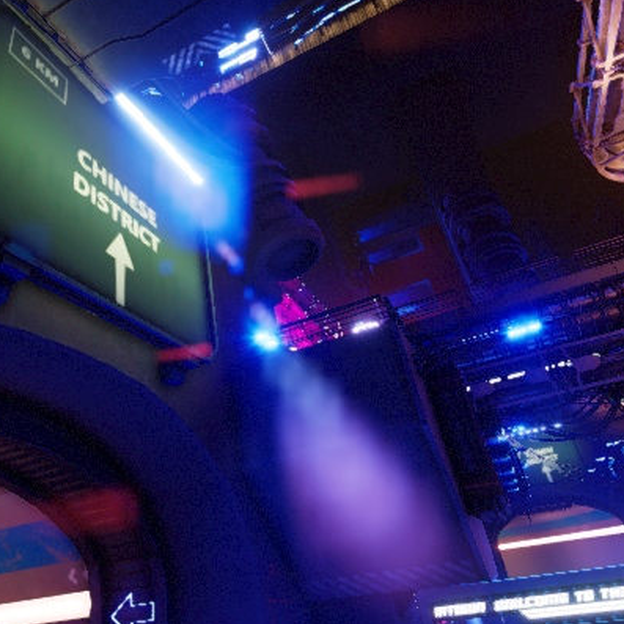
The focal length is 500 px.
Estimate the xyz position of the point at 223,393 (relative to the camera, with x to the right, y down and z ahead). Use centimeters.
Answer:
(-256, 227, 1416)

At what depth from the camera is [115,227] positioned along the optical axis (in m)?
10.2

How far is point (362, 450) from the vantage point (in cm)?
1313

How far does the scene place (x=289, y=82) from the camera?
77.6 metres

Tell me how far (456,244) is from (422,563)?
62928 millimetres

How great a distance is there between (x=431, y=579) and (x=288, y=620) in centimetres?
393

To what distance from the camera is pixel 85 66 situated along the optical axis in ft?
25.5

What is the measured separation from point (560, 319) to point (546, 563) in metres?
66.1

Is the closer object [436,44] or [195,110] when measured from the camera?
[195,110]

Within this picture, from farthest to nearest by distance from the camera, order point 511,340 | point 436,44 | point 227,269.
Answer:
point 436,44 → point 511,340 → point 227,269

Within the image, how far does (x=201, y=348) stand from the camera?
12325 millimetres

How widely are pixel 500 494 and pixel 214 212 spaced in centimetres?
1177

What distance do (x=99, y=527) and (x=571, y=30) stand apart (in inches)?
3373

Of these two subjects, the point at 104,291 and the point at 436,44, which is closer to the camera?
the point at 104,291

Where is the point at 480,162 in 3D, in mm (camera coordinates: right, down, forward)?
(24166, -22312, 77032)

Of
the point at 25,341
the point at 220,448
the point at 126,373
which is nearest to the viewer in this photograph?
the point at 25,341

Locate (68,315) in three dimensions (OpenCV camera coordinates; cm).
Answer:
(-461, 5, 894)

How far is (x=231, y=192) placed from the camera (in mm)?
17584

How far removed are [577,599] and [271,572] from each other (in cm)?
688

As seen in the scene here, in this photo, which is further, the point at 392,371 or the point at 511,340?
the point at 511,340

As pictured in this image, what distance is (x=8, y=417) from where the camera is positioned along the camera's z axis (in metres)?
9.95

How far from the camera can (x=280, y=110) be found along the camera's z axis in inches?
3031

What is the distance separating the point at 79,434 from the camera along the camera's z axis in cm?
1177
